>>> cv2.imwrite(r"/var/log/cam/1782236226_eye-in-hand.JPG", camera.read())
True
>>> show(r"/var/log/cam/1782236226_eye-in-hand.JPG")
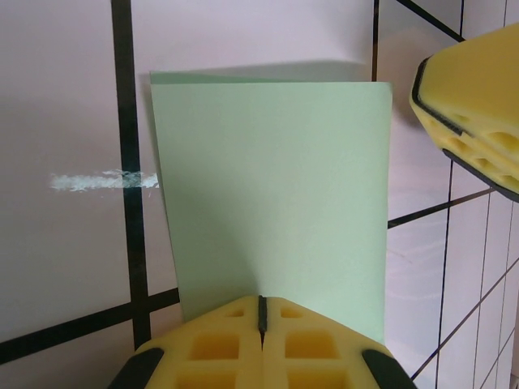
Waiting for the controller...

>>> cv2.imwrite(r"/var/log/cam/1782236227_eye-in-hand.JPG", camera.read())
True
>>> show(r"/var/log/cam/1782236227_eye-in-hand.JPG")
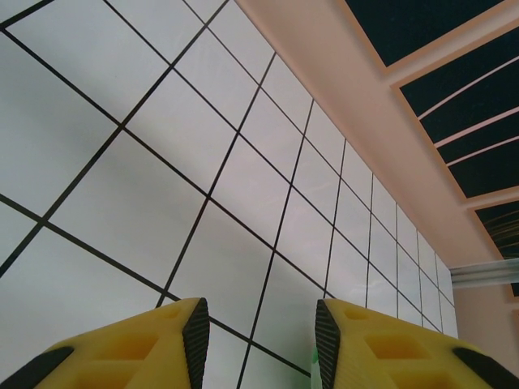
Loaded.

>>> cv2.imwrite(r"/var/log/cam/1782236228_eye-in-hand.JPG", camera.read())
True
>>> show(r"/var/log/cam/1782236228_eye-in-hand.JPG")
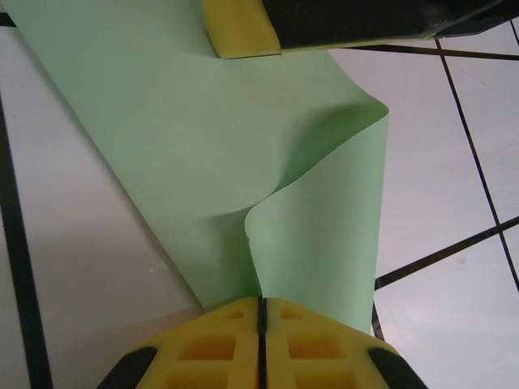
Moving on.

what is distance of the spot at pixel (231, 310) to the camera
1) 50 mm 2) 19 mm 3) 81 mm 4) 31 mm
3

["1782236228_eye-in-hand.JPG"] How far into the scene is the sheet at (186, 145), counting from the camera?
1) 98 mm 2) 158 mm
1

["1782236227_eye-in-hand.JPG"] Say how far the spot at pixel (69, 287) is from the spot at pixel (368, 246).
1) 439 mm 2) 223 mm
1

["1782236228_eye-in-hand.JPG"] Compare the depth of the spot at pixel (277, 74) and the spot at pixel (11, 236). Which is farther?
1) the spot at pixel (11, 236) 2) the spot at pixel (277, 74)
2

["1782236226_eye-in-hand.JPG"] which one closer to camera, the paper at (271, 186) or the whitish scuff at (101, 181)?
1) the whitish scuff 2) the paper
1

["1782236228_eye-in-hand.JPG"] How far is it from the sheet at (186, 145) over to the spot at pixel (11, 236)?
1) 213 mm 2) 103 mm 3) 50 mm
3

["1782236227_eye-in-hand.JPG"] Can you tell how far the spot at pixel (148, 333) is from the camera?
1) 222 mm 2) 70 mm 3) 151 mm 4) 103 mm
2

